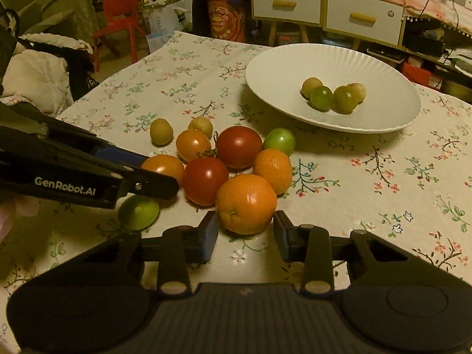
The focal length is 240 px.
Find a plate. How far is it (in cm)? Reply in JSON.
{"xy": [275, 75], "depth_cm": 29.0}
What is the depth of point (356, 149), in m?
0.223
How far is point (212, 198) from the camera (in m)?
0.184
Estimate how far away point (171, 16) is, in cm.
140.0
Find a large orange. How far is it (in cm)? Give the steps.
Pixel: (246, 200)
Opposite edges: (215, 204), (276, 204)
Size in the image = 276 − 215 = 61 px
Real size ≈ 4.1 cm
Depth = focal length × real size / size in the image = 240 × 4.1 / 61 = 16.1 cm
